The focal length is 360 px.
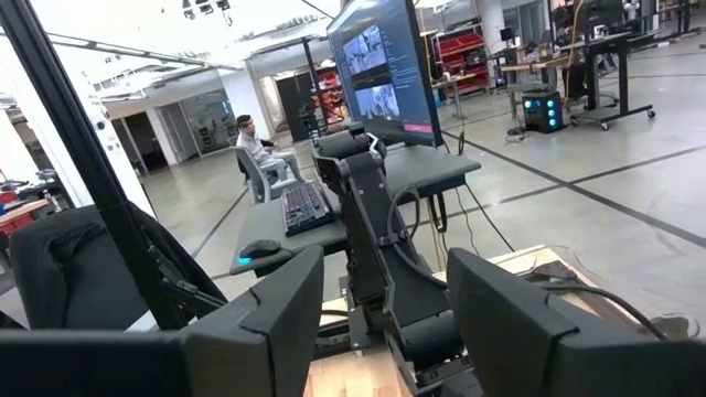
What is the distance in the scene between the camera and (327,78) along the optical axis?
16.511 feet

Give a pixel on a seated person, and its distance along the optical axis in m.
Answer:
(259,149), 3.426 m

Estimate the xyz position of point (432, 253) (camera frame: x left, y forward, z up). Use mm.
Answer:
(-545, 2435, -360)

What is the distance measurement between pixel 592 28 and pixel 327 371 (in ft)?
17.116

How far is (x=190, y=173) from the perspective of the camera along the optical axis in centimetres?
556.0

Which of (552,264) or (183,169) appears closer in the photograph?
(552,264)

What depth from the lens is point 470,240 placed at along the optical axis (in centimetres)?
259.5

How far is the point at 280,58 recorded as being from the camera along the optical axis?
5054mm

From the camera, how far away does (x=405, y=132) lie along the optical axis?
102.1 cm

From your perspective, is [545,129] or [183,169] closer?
[545,129]

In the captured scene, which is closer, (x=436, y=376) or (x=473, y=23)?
(x=436, y=376)

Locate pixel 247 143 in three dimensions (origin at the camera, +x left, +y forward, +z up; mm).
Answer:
(1009, 3429, 540)

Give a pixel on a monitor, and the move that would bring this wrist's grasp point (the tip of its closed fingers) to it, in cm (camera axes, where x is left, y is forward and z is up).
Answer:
(380,72), offset (-6.7, 90.9, 38.3)

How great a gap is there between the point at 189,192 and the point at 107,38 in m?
2.151

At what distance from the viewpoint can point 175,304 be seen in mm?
624

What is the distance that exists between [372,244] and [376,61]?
0.779 m

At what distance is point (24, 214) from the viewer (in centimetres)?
341.1

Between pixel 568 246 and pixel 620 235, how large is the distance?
314 mm

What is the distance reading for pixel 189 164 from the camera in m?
5.720
